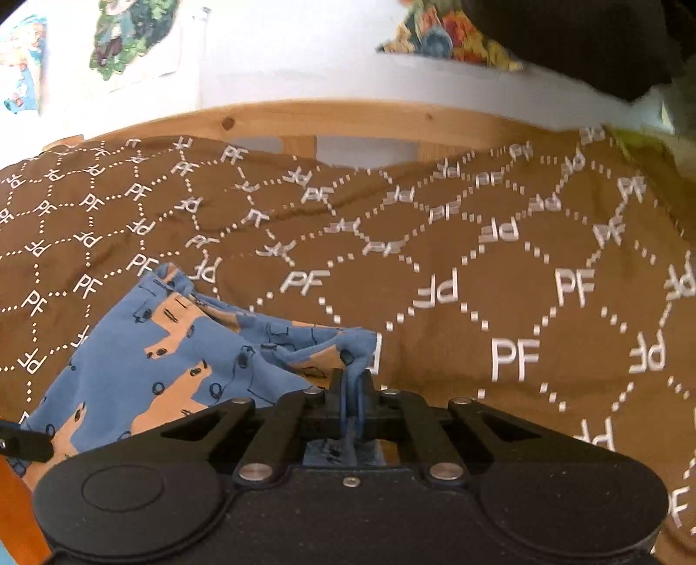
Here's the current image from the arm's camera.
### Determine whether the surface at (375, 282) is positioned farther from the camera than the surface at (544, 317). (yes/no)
Yes.

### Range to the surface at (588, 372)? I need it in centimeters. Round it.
15 centimetres.

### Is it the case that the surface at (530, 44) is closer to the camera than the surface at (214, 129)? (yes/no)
Yes.

